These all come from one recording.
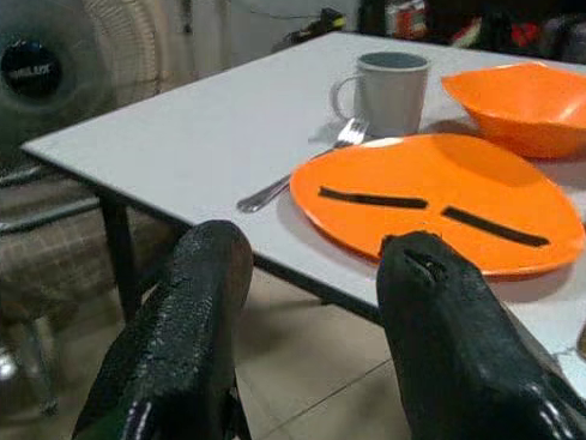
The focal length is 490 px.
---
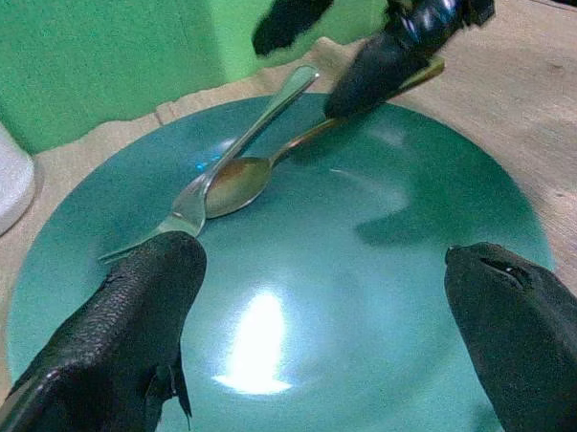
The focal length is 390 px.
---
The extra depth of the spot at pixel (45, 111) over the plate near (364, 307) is 123 millimeters.
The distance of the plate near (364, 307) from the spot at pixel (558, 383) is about 110 millimeters.
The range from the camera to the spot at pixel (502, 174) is 184 millimeters.
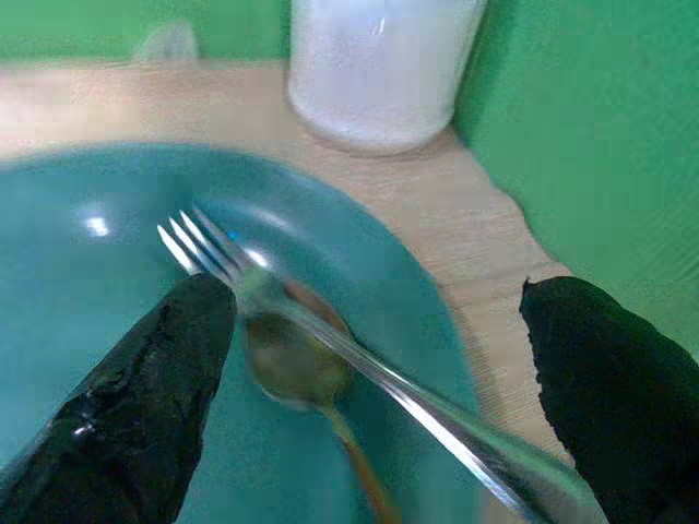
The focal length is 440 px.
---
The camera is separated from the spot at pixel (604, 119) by 176 millimeters.
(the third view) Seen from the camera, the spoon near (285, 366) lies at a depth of 146 millimeters.
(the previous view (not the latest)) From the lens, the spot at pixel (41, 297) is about 172 millimeters away.
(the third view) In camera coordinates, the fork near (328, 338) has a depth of 153 millimeters.
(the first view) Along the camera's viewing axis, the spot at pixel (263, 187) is 459 millimeters out.
